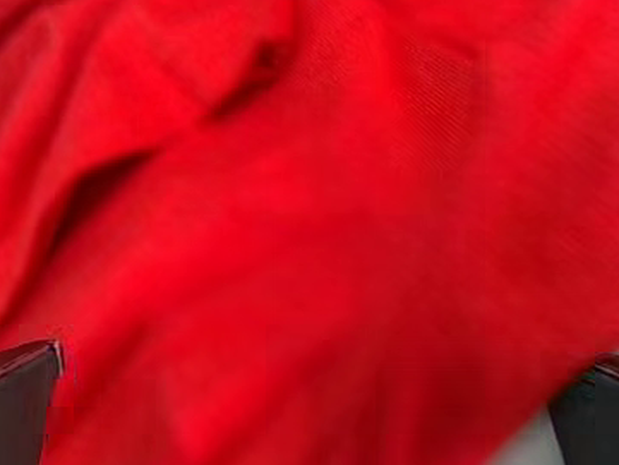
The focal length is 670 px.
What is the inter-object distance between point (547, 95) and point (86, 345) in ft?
0.288

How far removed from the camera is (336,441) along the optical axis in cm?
10.3

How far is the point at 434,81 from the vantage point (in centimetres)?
10.9

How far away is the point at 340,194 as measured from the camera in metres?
0.113

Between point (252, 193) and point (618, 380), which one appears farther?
point (252, 193)

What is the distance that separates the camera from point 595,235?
0.084m

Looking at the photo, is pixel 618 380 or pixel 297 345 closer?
pixel 618 380

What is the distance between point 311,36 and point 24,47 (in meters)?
0.080

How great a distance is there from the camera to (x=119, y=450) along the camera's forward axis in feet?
0.371

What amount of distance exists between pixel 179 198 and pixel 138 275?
0.054 ft

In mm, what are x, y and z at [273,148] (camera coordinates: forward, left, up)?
(123, 7, 15)

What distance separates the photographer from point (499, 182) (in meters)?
0.090

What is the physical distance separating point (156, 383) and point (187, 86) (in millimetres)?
58

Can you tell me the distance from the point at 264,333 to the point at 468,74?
0.167 ft

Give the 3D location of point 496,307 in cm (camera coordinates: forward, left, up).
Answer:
(8.8, -2.4, -1.0)

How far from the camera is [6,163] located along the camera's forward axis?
14.5cm

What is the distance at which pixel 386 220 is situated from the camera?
106 mm

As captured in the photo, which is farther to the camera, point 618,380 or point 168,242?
point 168,242

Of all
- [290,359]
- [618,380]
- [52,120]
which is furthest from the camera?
[52,120]

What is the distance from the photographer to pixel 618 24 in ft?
0.301

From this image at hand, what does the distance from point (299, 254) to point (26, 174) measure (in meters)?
0.070

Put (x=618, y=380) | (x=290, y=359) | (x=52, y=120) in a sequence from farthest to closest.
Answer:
1. (x=52, y=120)
2. (x=290, y=359)
3. (x=618, y=380)

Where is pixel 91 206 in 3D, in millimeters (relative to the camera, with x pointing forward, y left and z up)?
(137, 45, 5)
